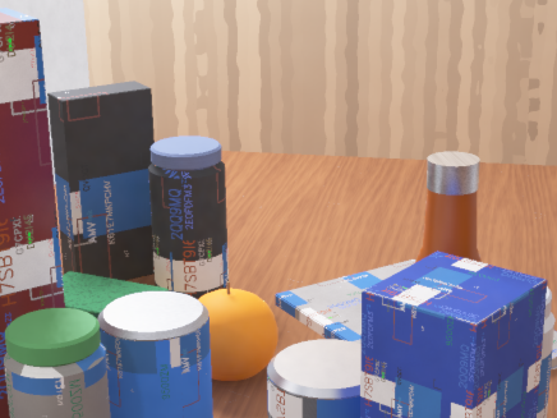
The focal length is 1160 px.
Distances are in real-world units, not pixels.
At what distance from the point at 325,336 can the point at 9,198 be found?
0.34 m

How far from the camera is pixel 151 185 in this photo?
102.5 centimetres

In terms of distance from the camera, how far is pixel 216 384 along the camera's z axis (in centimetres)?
90.5

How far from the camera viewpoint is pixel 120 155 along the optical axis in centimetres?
106.7

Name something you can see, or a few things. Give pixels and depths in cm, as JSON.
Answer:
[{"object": "can", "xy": [159, 382], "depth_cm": 74.8}]

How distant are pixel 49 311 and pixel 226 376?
20.6 cm

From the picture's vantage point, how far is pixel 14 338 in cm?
68.4

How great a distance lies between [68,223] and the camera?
3.510ft

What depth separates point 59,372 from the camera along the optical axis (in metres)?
0.68

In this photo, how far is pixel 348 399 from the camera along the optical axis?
663 millimetres

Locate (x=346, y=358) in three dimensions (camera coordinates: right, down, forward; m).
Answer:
(0.041, 0.091, 0.700)

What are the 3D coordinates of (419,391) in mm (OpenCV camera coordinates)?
(73, 94, 597)

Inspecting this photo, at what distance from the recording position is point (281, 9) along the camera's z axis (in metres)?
1.44
